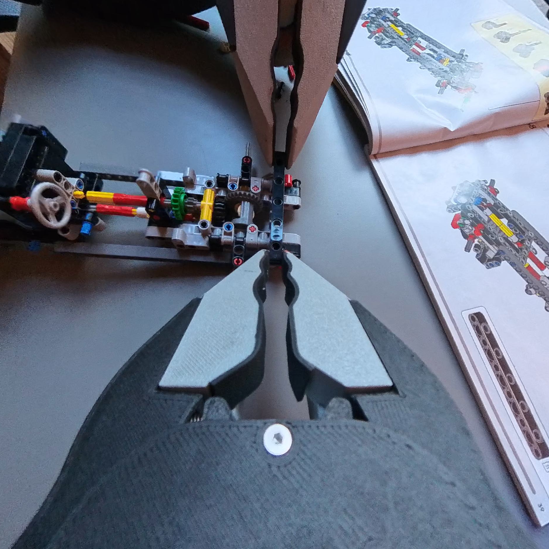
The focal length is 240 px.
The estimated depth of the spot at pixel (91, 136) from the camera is 9 inches.
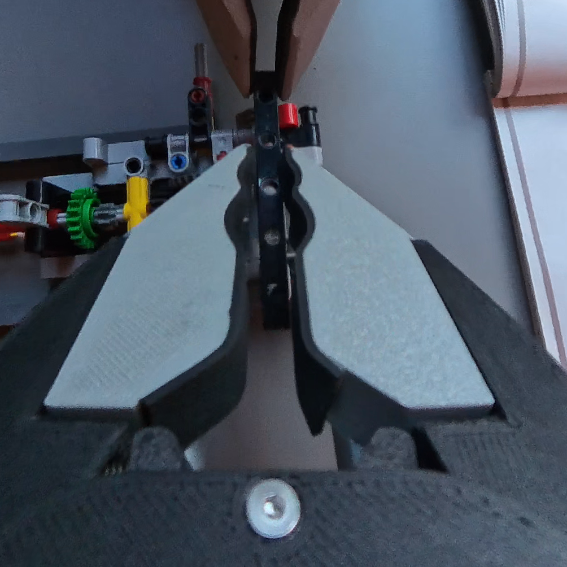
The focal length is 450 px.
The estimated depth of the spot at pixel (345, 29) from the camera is 7 inches.
